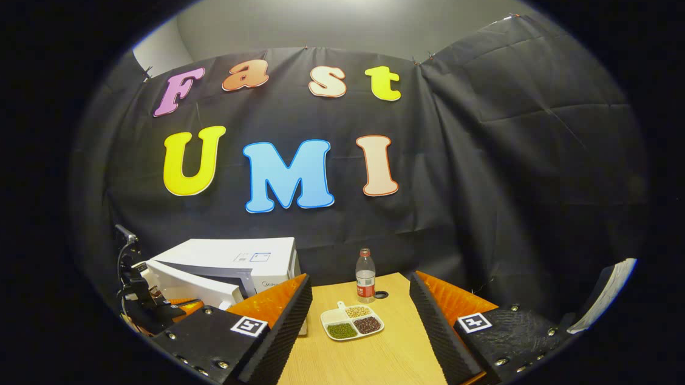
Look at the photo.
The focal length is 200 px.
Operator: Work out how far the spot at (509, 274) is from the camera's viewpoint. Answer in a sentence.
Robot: The depth of the spot at (509, 274) is 49.1cm.
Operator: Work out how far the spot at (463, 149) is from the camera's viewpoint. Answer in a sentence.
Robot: The depth of the spot at (463, 149) is 72.3cm.
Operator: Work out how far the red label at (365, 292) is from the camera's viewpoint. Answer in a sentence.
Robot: The depth of the red label at (365, 292) is 54.2cm.
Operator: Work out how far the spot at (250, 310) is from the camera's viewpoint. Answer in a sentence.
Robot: The depth of the spot at (250, 310) is 8.5cm.
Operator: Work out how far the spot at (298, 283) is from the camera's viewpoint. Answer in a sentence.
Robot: The depth of the spot at (298, 283) is 13.0cm.
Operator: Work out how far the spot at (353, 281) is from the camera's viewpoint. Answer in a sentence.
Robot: The depth of the spot at (353, 281) is 74.3cm.
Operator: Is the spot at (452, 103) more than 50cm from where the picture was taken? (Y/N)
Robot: Y
